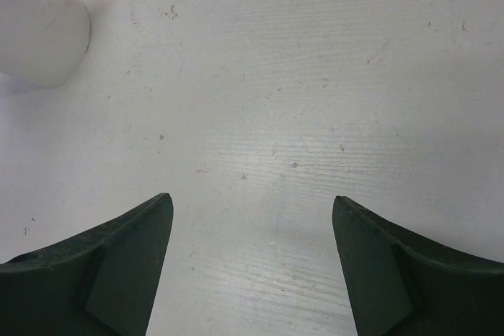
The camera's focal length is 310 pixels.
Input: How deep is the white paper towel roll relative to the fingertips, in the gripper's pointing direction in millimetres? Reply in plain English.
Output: Close to 203mm.
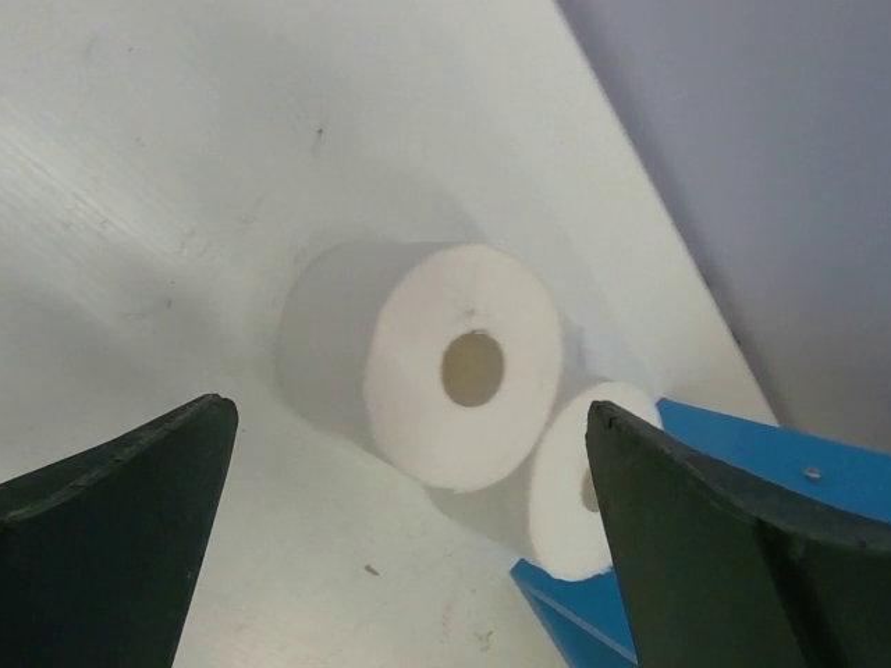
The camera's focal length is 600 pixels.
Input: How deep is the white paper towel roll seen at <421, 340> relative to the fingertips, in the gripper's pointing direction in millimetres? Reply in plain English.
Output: Close to 76mm.
